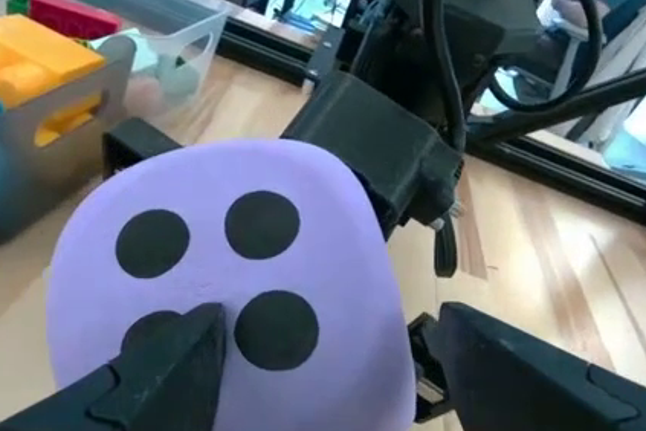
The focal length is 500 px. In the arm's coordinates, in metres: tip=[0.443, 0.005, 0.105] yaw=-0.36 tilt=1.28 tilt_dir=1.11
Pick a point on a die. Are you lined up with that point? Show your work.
Die: at (245, 297)
Going straight down, the gripper lands at: (339, 326)
Error right in the picture ≈ -0.021 m
Error up in the picture ≈ 0.004 m
Picture right, in the arm's axes = (cos(yaw), sin(yaw)) = (cos(-0.36), sin(-0.36)) = (0.936, -0.352)
Picture up, in the arm's axes = (-sin(yaw), cos(yaw)) = (0.352, 0.936)
Move = error right × picture right + error up × picture up = -0.021 × (0.936, -0.352) + 0.004 × (0.352, 0.936) = (-0.018, 0.011) m
Target = tip + move = (0.443, 0.005) + (-0.018, 0.011) = (0.425, 0.016) m
Length of the move = √((-0.018)² + 0.011²) = 0.021 m
Lined up (within 0.02 m)? 0.021 ≥ 0.02, so no
